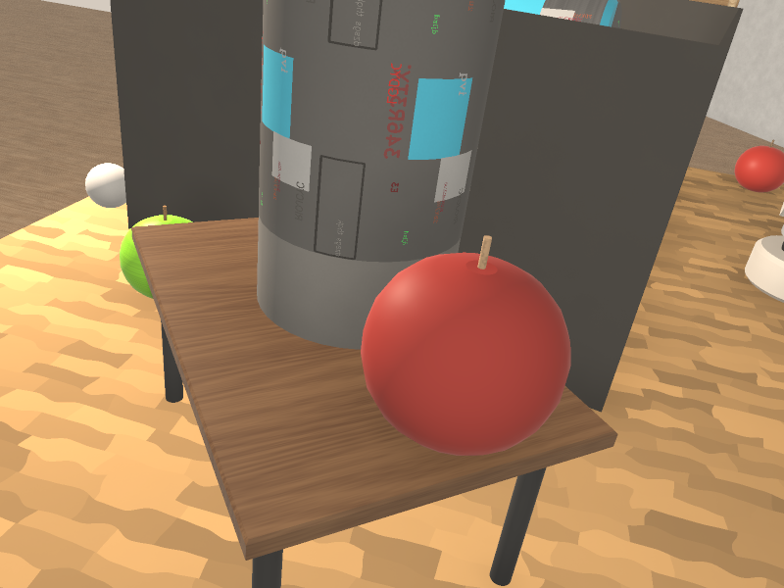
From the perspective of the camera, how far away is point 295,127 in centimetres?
23.0

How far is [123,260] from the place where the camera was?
0.440 m

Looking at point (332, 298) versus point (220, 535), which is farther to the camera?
point (220, 535)

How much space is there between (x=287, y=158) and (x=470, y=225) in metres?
0.188

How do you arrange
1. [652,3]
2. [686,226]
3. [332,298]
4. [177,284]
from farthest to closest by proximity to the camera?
[652,3], [686,226], [177,284], [332,298]

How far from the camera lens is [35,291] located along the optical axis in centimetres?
45.7

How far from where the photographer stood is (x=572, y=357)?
0.407m

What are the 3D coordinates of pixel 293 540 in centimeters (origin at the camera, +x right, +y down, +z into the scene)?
(-2.8, 7.0, 18.5)

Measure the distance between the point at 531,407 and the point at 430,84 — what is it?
110 mm

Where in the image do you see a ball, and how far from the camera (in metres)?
(107, 185), 0.569 metres

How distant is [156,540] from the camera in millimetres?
291

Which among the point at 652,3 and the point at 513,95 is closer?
the point at 513,95

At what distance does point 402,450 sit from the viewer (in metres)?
0.216

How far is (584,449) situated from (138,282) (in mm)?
323

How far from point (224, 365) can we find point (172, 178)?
0.301m

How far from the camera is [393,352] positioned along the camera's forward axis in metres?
0.191

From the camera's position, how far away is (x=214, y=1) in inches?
16.71

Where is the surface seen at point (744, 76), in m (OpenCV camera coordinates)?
(2.381, -1.467, 4.406)
